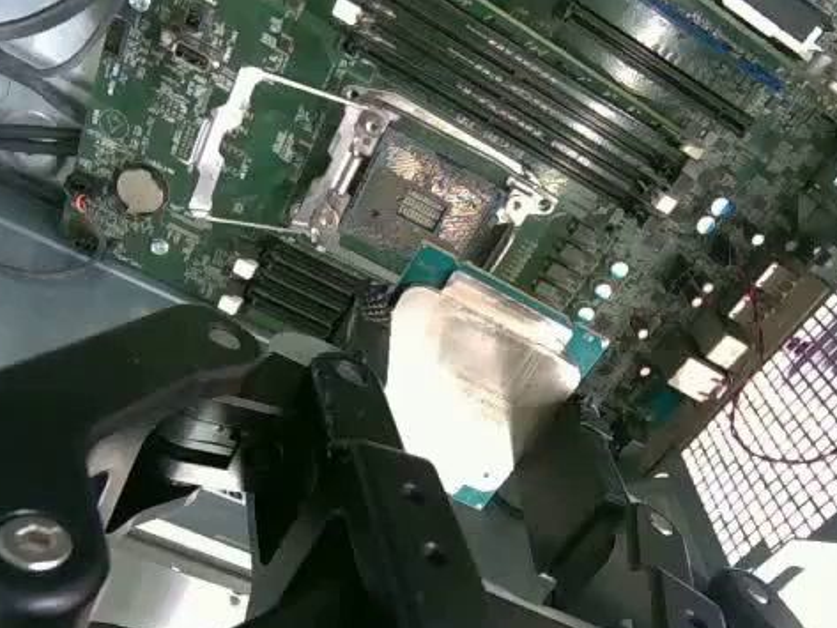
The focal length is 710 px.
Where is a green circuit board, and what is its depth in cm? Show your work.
Position in the image: (721, 112)
Edge pixels: (73, 200), (806, 200)
Span in pixels = 806 − 73 = 733 px
Real span ≈ 31.7 cm
Distance from the camera = focal length × real span / span in pixels = 710 × 31.7 / 733 = 30.7 cm
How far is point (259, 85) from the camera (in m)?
0.285
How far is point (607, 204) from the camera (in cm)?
31.0
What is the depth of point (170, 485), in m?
0.107
